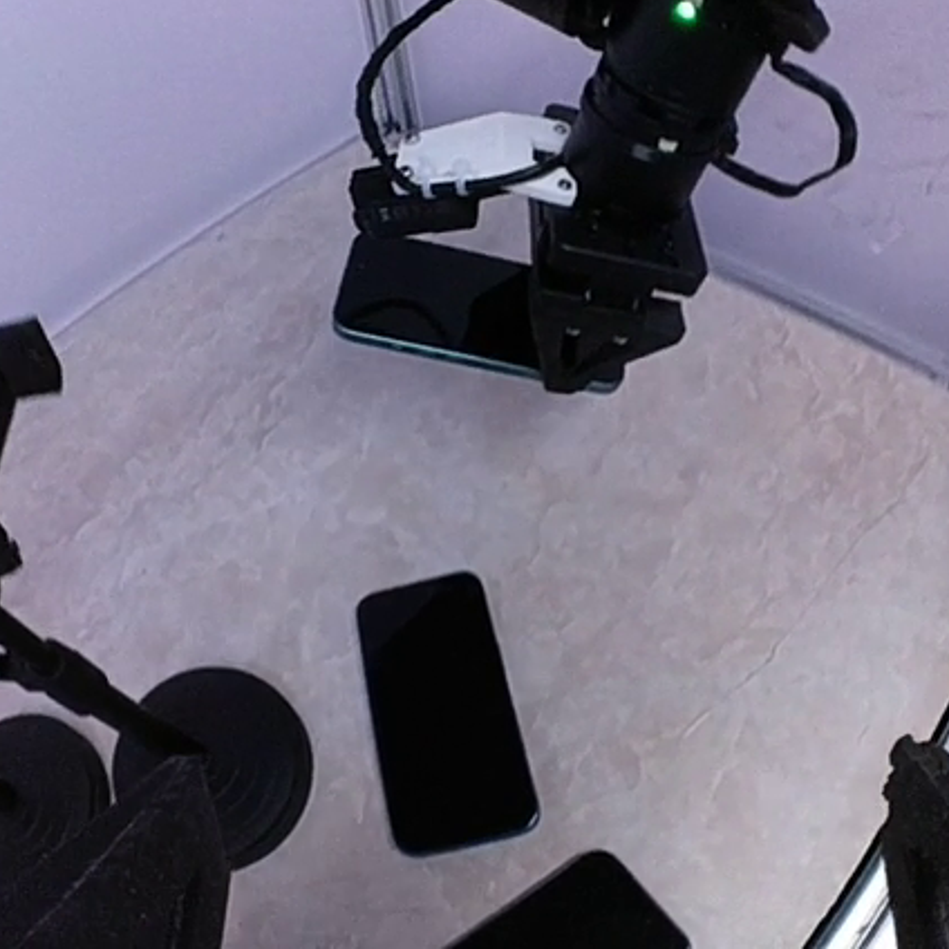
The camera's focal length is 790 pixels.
**Question:** From the camera's perspective, should a hand pushing the phone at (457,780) sideways toward the gripper start on its right or left side?
**Answer:** left

**Question:** Tapping the clamp stand at (30,782) on its left edge sends it which way, toward the centre or away from the centre of the image?
**Answer:** toward the centre

